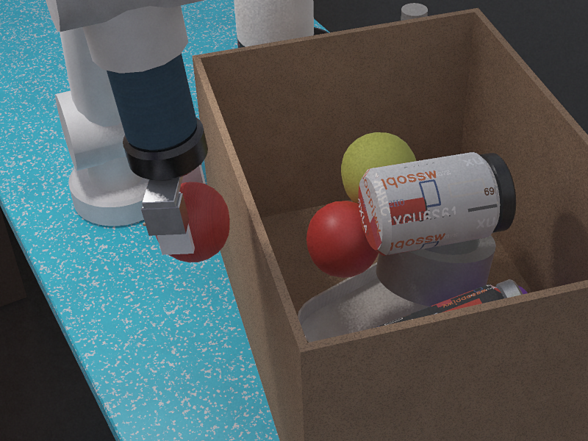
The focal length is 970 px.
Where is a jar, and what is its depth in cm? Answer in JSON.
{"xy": [436, 202], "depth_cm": 80.4}
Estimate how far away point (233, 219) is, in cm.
88.2
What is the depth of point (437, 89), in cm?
104.7
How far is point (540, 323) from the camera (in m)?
0.705
